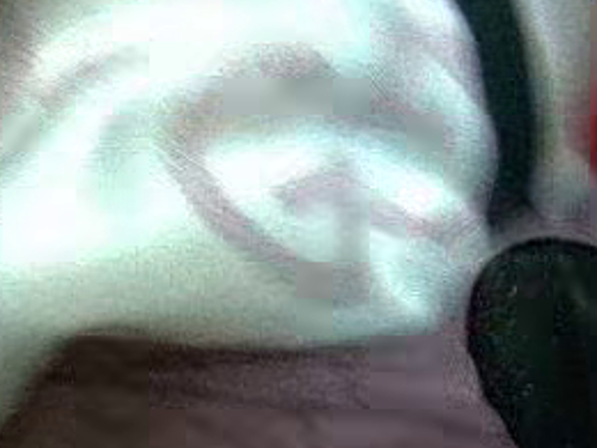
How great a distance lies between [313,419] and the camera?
3.65 inches

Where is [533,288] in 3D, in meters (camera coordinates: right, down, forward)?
(0.022, 0.006, 0.091)

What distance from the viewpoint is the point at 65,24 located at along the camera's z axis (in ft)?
0.269

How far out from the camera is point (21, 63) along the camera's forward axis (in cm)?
8.1

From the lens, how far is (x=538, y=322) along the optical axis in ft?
0.297

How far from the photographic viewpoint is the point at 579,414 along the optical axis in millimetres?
86

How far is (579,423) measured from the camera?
0.282 ft

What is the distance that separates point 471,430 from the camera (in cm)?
9.7

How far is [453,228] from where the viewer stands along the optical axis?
0.100m

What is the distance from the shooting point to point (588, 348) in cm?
8.4
